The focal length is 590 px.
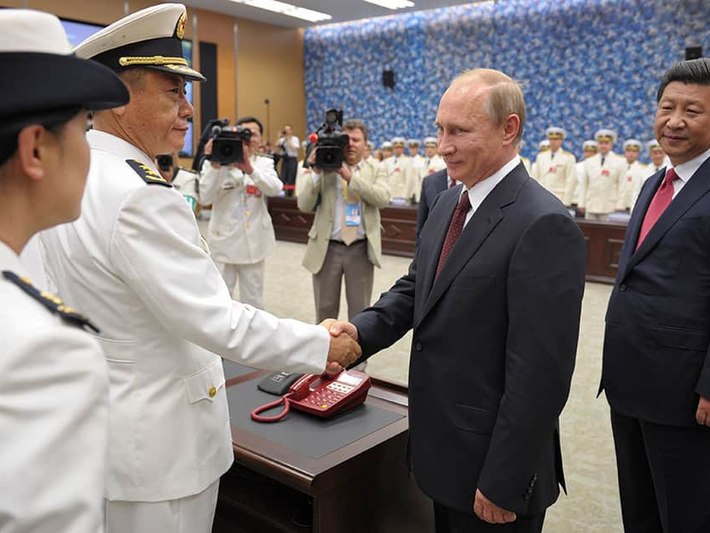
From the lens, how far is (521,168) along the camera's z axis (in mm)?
1431

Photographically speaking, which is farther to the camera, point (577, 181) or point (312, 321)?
point (577, 181)

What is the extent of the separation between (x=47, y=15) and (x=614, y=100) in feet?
39.3

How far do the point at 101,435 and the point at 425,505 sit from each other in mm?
1337

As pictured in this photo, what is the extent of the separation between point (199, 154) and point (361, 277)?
6.64 ft

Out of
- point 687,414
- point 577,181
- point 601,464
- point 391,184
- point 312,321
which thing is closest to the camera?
point 687,414

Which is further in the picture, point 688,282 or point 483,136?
point 688,282

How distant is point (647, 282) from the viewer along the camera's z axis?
5.70 ft

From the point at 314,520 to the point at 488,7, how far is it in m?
12.7

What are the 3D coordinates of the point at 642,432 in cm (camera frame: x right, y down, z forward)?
(86, 49, 175)

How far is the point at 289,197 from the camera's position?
9.97 m

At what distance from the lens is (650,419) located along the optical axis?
1698 millimetres

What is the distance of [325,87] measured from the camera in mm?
15081

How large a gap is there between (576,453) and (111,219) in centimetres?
260

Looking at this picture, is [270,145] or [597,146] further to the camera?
[270,145]

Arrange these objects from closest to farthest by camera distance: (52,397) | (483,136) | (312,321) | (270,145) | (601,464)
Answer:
(52,397), (483,136), (601,464), (312,321), (270,145)

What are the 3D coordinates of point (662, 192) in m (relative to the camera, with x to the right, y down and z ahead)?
(0.97, -0.23, 1.86)

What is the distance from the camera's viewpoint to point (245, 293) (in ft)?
14.3

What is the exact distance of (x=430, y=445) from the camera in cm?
141

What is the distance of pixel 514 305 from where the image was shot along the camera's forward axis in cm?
125

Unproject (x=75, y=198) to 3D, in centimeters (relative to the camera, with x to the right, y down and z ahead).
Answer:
(-36, -9, 76)

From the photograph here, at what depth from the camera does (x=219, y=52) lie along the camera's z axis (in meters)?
13.2

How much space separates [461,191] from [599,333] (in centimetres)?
385
